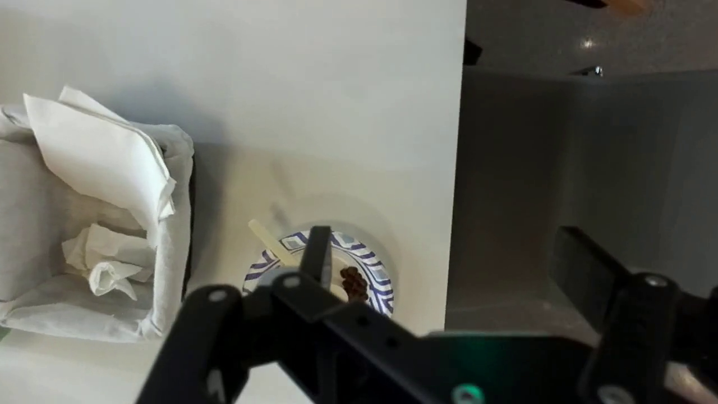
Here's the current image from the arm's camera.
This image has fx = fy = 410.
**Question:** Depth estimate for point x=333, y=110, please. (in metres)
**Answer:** 0.411 metres

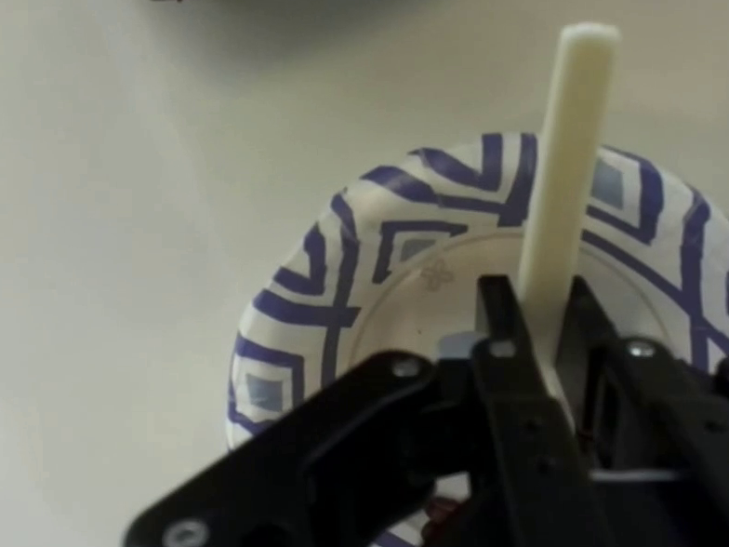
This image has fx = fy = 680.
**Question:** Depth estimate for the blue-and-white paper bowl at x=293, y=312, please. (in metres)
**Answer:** 0.177 metres

